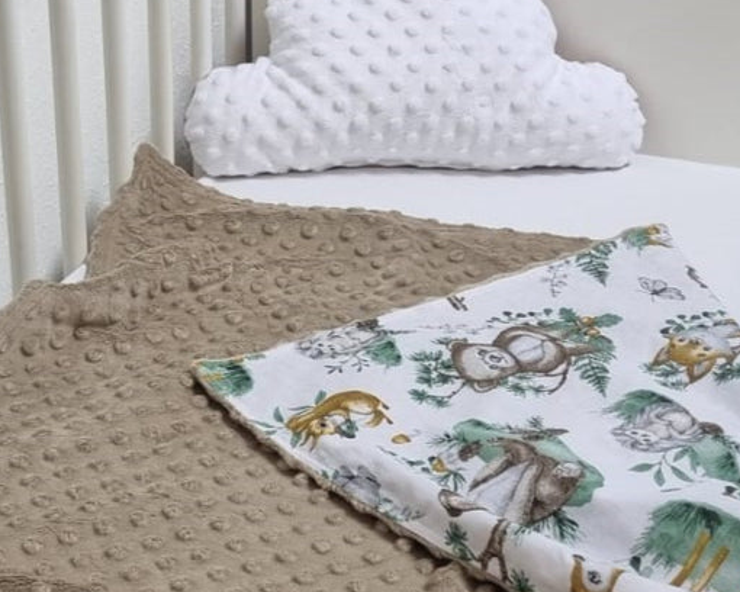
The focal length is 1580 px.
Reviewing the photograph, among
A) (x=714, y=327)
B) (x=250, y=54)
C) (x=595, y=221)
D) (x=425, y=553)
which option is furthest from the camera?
(x=250, y=54)

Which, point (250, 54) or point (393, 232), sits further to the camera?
point (250, 54)

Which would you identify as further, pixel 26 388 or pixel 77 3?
pixel 77 3

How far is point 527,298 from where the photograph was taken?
3.85 ft

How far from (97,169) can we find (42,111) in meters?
0.09

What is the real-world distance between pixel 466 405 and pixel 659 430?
0.13m

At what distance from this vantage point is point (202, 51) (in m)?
1.46

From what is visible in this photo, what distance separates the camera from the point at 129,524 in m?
0.97

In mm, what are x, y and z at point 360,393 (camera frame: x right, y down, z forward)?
(-6, 66, 1075)

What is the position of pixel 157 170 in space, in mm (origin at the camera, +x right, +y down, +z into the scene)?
(-176, -104, 1319)

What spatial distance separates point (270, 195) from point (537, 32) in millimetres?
288

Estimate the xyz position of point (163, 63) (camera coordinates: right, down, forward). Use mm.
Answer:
(-180, -203, 1376)

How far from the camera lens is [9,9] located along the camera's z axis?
111 cm

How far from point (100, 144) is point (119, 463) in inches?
16.3

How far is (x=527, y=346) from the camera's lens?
44.2 inches

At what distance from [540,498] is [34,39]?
0.57m

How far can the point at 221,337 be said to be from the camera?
1162 mm

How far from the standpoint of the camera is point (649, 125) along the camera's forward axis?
4.92 feet

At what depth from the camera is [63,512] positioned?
972 millimetres

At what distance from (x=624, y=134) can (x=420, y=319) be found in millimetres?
365

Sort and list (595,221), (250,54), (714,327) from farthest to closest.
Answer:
(250,54) > (595,221) > (714,327)

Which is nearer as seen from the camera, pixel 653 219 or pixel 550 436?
pixel 550 436

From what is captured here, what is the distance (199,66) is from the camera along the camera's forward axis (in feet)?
4.81
